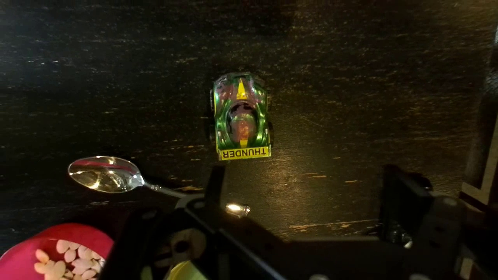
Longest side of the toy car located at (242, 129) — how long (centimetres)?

About 8.4 centimetres.

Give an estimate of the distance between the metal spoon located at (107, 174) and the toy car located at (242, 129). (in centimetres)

About 15.0 centimetres.

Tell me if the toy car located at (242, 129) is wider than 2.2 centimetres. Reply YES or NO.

YES.

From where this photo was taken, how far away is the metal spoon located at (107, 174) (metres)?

About 0.294 metres.

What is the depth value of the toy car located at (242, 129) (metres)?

About 0.262 metres.

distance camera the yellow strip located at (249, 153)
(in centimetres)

About 27.0 centimetres.

